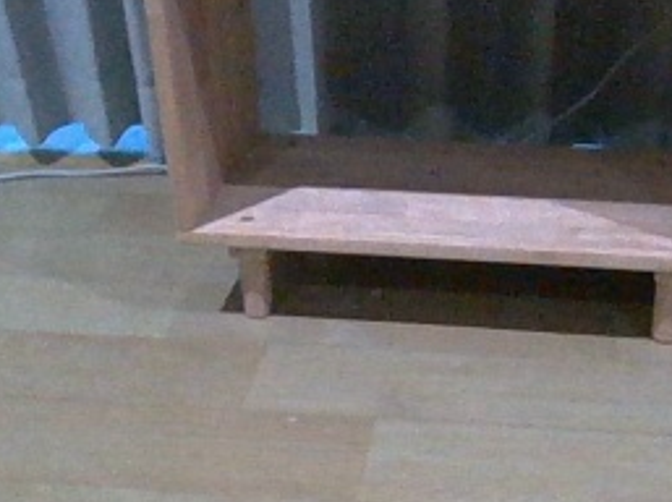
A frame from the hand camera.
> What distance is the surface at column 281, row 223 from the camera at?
I'd estimate 1167 mm.
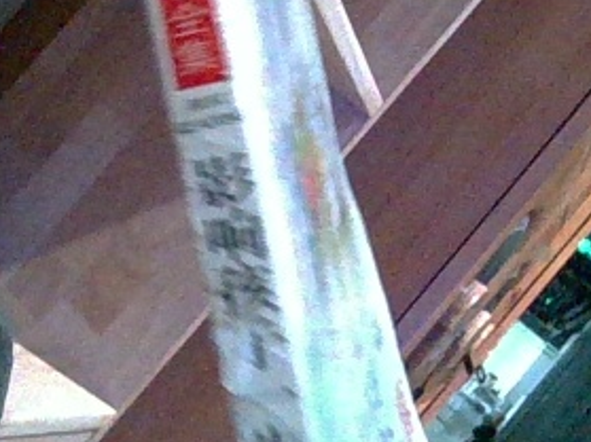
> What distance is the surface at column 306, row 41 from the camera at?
I'd estimate 146 mm.
